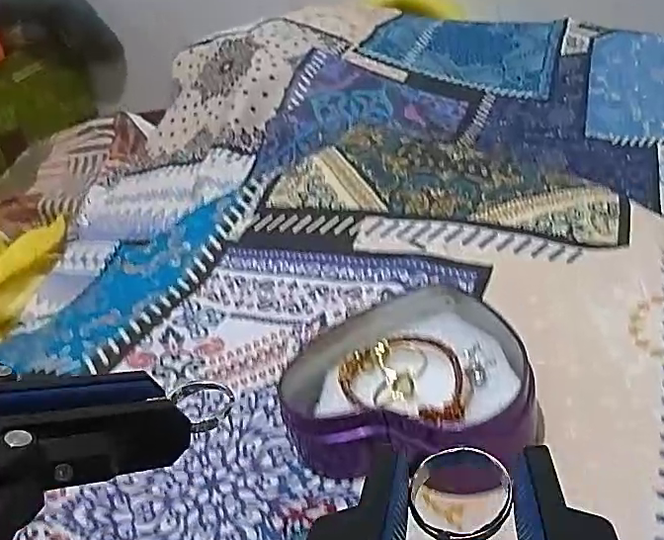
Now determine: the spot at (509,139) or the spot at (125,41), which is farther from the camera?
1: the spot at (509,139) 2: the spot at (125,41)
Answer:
2: the spot at (125,41)
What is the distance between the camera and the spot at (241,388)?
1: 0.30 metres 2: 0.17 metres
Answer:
1: 0.30 metres
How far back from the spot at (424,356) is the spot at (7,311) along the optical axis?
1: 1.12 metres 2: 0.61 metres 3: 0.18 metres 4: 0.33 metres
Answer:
4: 0.33 metres
